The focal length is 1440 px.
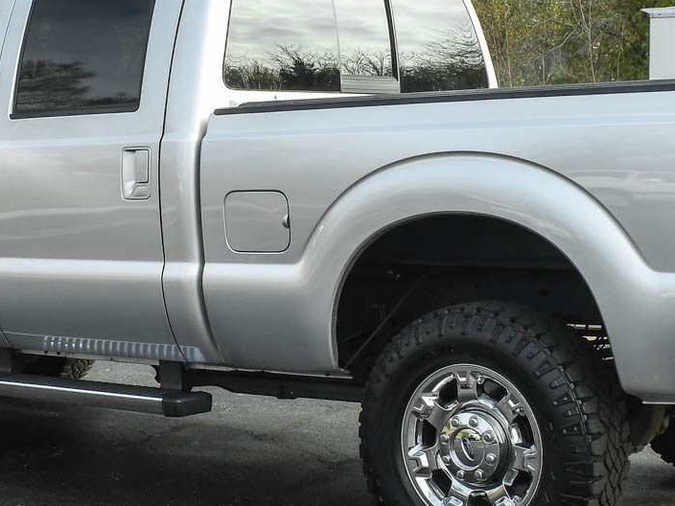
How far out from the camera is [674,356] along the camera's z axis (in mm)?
4230

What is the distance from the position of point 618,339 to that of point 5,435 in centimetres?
388

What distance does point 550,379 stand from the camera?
441cm

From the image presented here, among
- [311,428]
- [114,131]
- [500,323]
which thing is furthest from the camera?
[311,428]

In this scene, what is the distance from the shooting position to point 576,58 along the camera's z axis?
2619 centimetres

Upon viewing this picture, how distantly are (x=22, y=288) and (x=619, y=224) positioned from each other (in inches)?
102

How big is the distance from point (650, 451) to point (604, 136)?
263 centimetres

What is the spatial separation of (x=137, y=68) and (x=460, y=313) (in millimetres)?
1670

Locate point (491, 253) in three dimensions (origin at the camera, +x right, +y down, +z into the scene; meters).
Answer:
(0.53, 0.00, 4.92)

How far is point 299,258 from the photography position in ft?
16.3

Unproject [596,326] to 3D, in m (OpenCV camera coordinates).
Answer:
(0.89, 0.25, 4.91)

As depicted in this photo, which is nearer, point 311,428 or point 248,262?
point 248,262

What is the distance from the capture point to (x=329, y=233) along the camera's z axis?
4.87 meters

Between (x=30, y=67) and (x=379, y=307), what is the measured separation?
1.76 metres

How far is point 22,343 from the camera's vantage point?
5.96 metres

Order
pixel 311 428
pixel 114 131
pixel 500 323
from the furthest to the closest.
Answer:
pixel 311 428 → pixel 114 131 → pixel 500 323

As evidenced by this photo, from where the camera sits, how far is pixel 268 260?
507cm

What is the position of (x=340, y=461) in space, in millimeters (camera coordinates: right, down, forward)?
(16, 942, 6493)

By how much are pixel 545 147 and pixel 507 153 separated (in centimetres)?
13

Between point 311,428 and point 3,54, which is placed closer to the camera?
point 3,54

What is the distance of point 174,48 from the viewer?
17.7 feet

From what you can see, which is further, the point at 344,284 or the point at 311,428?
the point at 311,428

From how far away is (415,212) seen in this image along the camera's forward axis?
462cm
